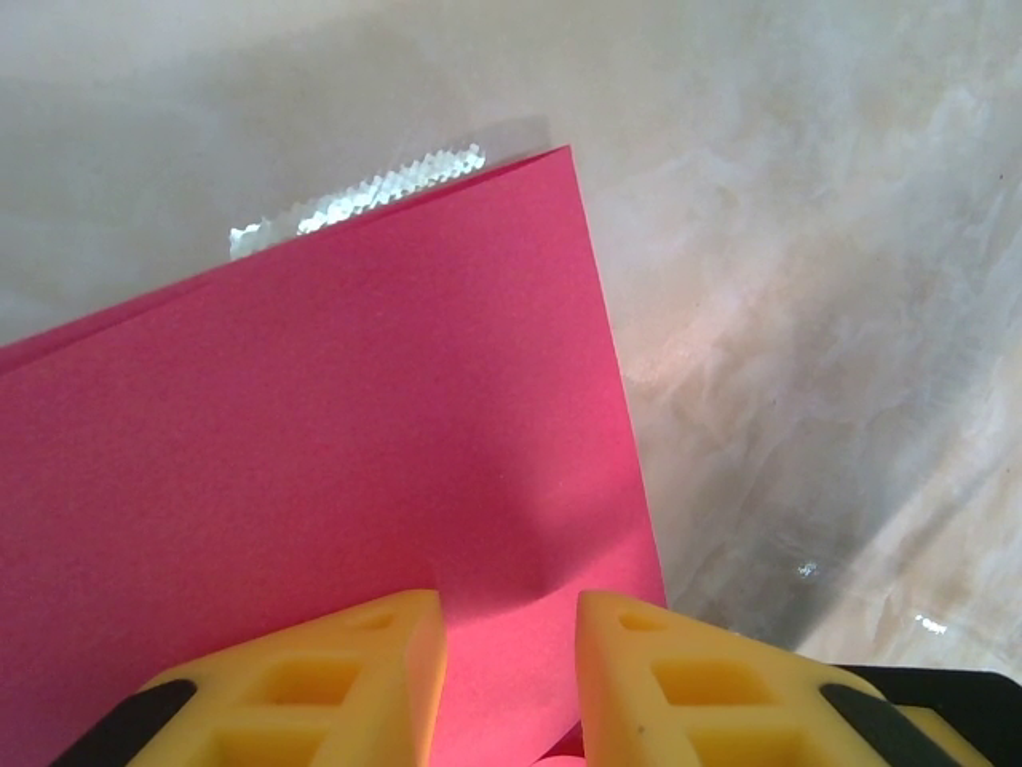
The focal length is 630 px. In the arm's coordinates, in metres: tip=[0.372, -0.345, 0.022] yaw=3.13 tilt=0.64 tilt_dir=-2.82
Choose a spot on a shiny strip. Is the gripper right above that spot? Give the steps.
Shiny strip: pixel (360, 202)
Spot straight below the gripper: (492, 606)
Error right in the image ≈ -0.018 m
Error up in the image ≈ 0.059 m
Image right, in the arm's axes = (cos(yaw), sin(yaw)) = (cos(3.13), sin(3.13)) = (-1.000, 0.012)
Image up, in the arm's axes = (-sin(yaw), cos(yaw)) = (-0.012, -1.000)
Move = error right * image right + error up * image up = -0.018 * (-1.000, 0.012) + 0.059 * (-0.012, -1.000) = (0.017, -0.059) m
New position = tip + move = (0.372, -0.345) + (0.017, -0.059) = (0.389, -0.404) m
Distance to move = sqrt(0.017^2 + (-0.059)^2) = 0.061 m
Lined up (within 0.02 m)? 0.061 >= 0.02, so no
